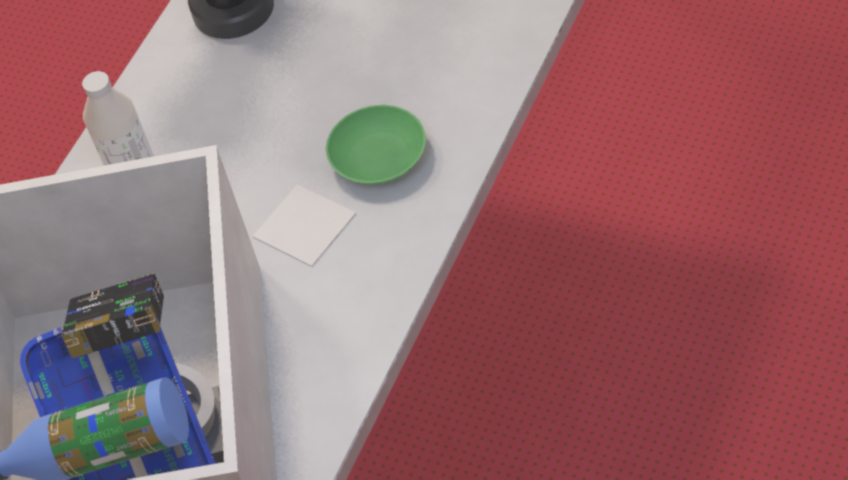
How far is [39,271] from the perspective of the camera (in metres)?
2.014

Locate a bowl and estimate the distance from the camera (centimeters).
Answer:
(375, 144), 215.7 centimeters

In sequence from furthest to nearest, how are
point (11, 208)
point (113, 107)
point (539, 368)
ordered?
1. point (539, 368)
2. point (113, 107)
3. point (11, 208)

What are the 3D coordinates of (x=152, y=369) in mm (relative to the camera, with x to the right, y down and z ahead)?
(-283, 135, 1879)

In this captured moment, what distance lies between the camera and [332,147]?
214.0 centimetres

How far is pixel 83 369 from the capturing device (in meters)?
1.876

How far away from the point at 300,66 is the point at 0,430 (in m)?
0.609

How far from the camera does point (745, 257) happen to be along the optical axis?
2.738 metres

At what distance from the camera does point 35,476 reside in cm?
179.4

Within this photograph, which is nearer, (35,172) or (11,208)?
(11,208)

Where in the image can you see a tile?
(304, 225)

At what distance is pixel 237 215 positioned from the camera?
6.448 feet

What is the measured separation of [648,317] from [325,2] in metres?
0.732

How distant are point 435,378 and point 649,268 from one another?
0.372 meters

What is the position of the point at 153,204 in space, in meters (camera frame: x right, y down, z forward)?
(-0.293, -0.038, 1.947)

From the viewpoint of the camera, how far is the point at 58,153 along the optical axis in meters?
3.063

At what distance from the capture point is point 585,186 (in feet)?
9.391

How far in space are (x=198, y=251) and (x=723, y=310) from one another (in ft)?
3.184

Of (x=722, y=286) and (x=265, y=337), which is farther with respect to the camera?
(x=722, y=286)
